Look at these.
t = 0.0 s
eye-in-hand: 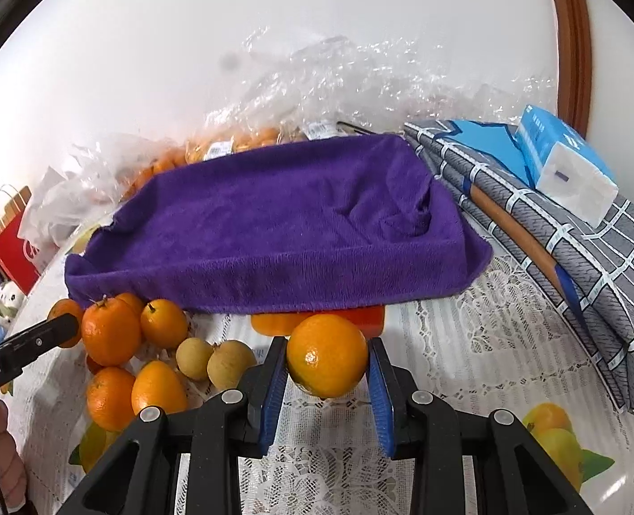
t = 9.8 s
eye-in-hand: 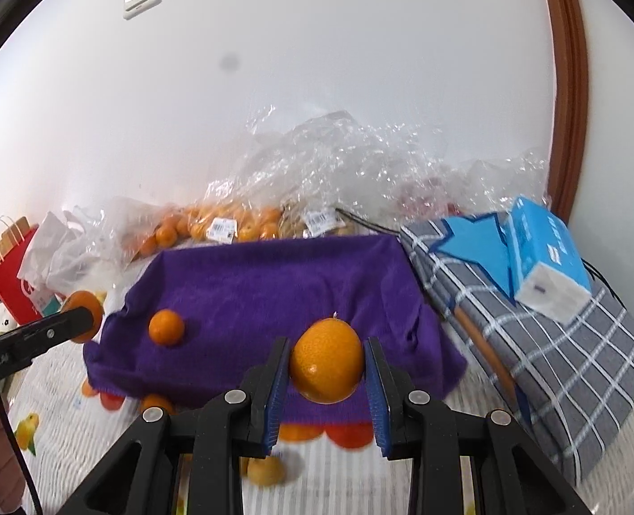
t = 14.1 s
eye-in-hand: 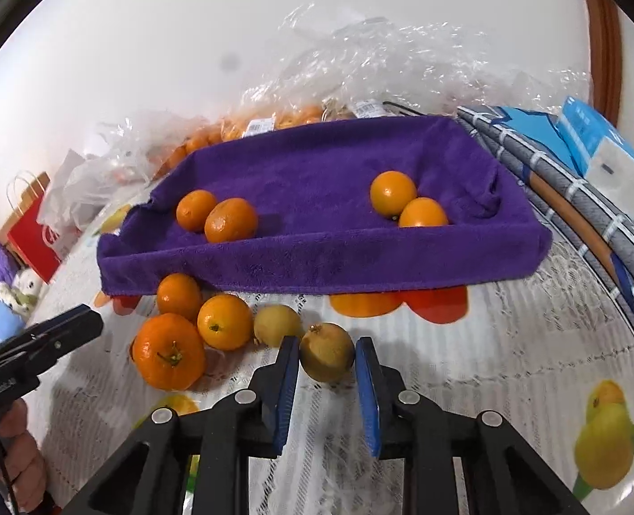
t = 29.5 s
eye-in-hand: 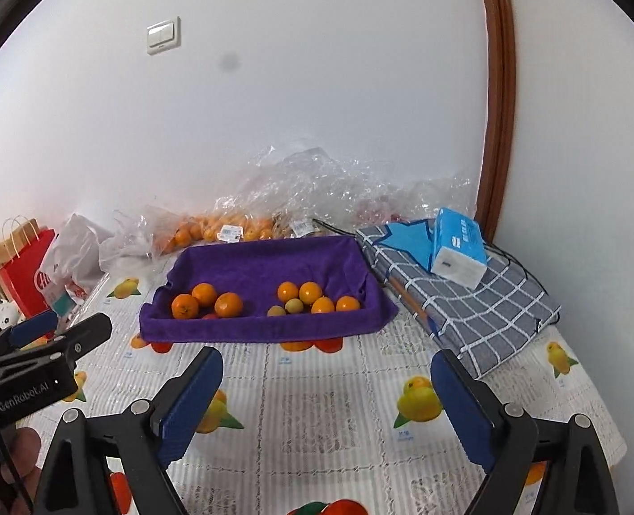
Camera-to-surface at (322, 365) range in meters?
0.319 meters
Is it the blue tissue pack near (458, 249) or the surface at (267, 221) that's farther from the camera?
the surface at (267, 221)
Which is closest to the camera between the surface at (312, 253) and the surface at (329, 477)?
the surface at (329, 477)
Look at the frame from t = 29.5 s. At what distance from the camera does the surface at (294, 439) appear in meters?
0.235 meters
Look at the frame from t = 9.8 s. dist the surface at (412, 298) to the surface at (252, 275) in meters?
0.198 meters
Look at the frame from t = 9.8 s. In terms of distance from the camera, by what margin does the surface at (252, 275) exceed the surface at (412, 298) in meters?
0.104 meters
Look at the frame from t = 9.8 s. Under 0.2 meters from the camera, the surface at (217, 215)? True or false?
false
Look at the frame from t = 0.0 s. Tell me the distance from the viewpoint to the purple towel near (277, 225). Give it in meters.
0.234 meters
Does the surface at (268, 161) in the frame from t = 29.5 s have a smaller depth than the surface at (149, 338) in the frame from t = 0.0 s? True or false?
false
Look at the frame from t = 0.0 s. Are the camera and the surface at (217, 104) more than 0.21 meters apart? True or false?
true
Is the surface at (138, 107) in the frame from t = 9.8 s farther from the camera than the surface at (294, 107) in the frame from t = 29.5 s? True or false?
false
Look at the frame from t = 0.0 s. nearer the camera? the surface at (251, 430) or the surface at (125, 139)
the surface at (251, 430)
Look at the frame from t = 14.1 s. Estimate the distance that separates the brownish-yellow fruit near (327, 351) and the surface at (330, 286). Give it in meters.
0.058 meters
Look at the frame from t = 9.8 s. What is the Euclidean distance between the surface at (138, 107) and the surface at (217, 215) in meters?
0.297 meters
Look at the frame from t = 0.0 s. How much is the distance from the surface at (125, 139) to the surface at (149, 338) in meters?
0.365 meters
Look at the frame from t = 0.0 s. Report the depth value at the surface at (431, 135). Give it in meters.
0.233 meters
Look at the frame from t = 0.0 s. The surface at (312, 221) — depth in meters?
0.229 meters
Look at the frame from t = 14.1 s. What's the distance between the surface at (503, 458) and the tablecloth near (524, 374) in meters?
0.082 meters
